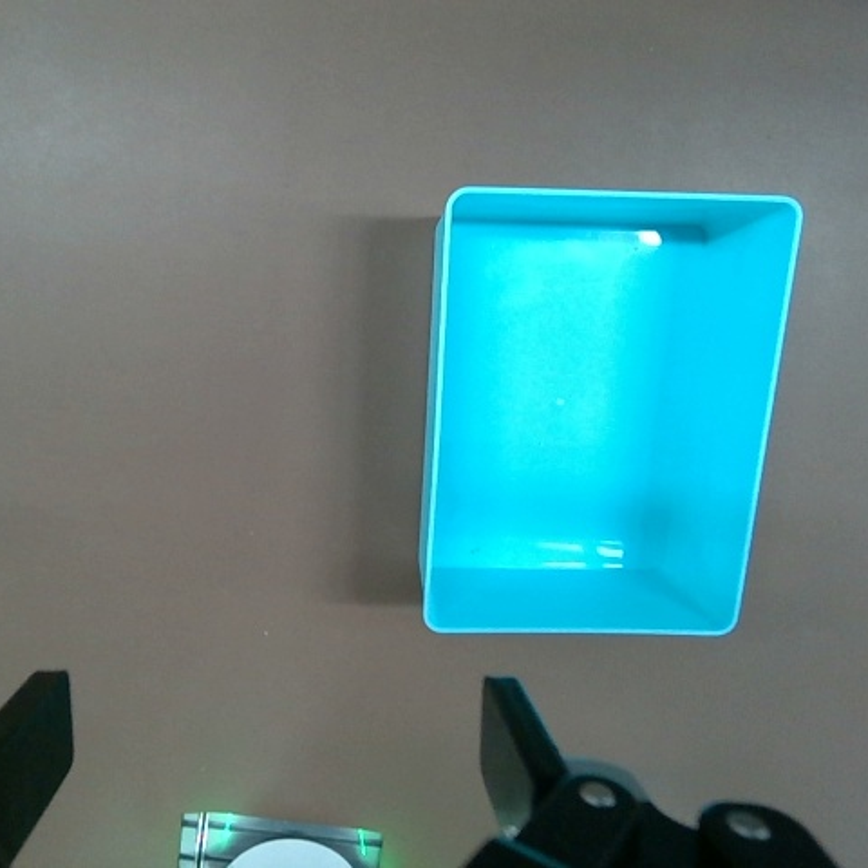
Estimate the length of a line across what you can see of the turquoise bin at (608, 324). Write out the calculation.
Real size ~ 32.2 cm
Opposite edges: (597, 632), (620, 192)
Size in the image = sqrt((620 - 597)**2 + (632 - 192)**2) = 441 px
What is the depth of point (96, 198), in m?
0.557
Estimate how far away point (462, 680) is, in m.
0.652
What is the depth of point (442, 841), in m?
0.690
